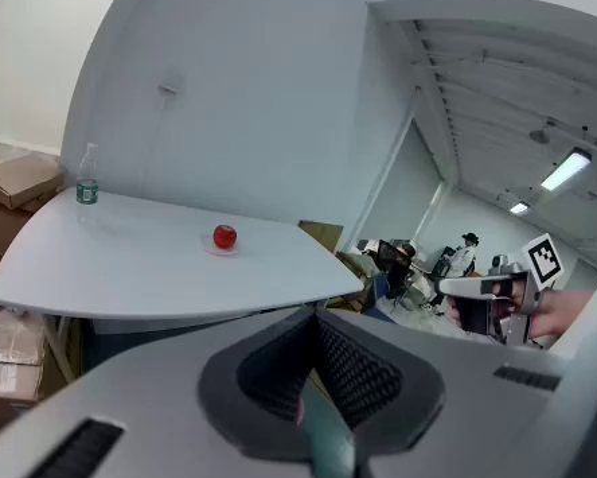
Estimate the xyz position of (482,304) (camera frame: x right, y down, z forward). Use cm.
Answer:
(27.0, 10.7, 23.3)

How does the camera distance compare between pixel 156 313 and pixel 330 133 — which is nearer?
pixel 156 313

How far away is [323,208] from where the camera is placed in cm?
161.5

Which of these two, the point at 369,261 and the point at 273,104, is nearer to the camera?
the point at 273,104

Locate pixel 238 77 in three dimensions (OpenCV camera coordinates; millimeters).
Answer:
(-285, -717, 733)

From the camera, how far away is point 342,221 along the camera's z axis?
6.253 feet

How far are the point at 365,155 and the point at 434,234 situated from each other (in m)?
4.991

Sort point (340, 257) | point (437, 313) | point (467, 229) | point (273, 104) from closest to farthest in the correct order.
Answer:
point (273, 104) → point (340, 257) → point (437, 313) → point (467, 229)

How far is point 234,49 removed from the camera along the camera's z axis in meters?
0.645

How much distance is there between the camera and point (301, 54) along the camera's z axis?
2.690ft

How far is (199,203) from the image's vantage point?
957 millimetres

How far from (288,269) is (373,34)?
167.4cm

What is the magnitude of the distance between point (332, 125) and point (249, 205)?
772mm

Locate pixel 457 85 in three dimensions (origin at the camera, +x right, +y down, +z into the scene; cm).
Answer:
(169.2, -160.4, 141.4)

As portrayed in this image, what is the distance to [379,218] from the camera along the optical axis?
2.911 m

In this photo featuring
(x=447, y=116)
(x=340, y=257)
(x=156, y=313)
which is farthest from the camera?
(x=447, y=116)

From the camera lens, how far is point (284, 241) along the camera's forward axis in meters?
0.938

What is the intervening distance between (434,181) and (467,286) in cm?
538.6

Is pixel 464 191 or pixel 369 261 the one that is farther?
pixel 464 191

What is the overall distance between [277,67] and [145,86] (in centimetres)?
61.4

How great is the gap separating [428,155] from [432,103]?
169.4 centimetres

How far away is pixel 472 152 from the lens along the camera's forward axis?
2.743 m

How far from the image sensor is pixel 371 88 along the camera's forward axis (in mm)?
1247
